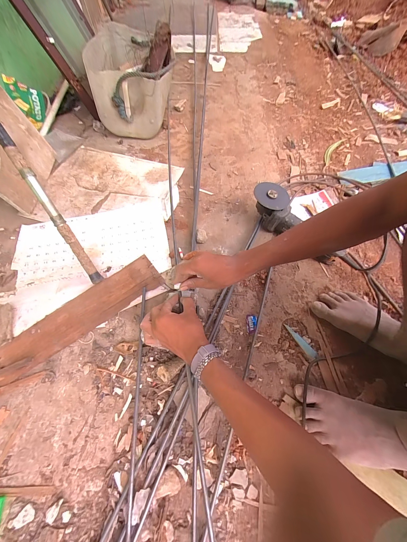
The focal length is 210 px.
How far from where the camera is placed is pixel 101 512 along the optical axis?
0.355 meters

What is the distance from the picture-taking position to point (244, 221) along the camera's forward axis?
65.8 cm

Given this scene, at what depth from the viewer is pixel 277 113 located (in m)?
1.027

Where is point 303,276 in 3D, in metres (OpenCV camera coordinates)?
(0.267, 0.016, 0.565)

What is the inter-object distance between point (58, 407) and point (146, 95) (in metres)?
0.910

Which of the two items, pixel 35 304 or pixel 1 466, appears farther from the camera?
pixel 35 304

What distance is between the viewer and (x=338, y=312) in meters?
0.493

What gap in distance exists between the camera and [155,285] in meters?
0.545

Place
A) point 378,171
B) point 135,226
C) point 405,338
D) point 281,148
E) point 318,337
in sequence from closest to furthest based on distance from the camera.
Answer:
point 405,338, point 318,337, point 135,226, point 378,171, point 281,148

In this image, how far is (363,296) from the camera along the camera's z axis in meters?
0.547

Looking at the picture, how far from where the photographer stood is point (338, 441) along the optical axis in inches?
14.81

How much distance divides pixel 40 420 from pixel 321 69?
214.3 cm

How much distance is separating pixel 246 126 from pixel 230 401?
1.014 m

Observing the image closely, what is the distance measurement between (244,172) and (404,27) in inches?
76.03

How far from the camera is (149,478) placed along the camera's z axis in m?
0.354

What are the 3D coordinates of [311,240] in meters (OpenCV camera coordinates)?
(0.185, -0.052, 0.364)

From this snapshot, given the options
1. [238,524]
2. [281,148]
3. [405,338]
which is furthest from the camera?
[281,148]

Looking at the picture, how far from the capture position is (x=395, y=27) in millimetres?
1467

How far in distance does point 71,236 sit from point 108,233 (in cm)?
13.8

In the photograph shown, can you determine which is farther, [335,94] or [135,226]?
[335,94]

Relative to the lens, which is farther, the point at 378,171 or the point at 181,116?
the point at 181,116

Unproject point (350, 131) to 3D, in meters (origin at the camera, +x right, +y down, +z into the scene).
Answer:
(0.663, -0.631, 0.952)

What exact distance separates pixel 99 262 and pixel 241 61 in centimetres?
138.5
